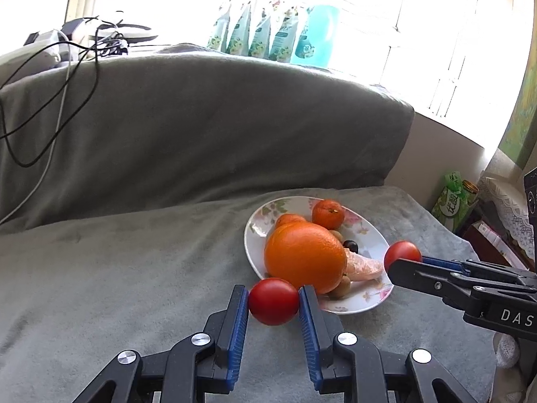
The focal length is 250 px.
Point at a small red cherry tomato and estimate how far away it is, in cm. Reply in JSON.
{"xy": [273, 301], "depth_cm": 11.2}
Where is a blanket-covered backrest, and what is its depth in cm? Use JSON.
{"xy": [170, 129], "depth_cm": 27.0}
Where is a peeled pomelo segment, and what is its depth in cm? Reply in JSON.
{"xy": [360, 269], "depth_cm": 24.6}
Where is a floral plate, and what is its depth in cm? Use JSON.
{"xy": [367, 294], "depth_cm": 23.4}
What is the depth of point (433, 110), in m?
1.525
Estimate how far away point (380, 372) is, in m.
0.060
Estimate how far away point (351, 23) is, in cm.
88.4
